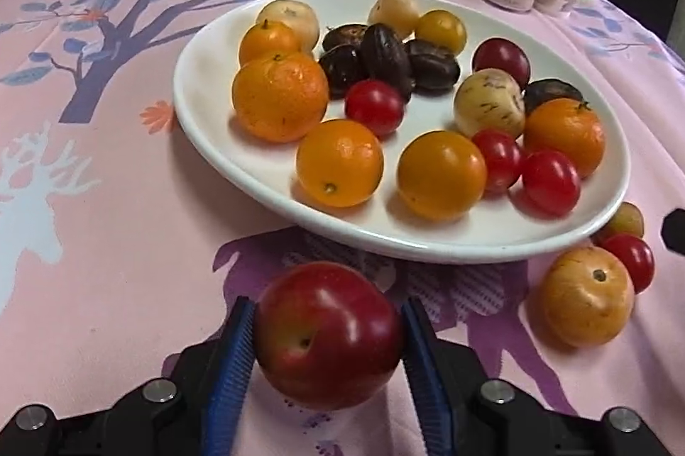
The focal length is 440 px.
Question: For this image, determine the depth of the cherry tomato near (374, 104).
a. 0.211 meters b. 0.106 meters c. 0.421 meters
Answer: a

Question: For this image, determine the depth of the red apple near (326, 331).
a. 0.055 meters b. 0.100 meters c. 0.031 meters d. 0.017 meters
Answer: b

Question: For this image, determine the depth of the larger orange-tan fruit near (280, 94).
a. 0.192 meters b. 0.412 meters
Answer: a

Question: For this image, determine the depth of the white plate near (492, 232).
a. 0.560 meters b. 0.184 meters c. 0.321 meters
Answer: b

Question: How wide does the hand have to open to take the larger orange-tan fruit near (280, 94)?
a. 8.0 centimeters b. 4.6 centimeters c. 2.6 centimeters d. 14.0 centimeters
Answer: b

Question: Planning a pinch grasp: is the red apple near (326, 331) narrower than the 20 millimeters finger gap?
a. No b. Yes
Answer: a

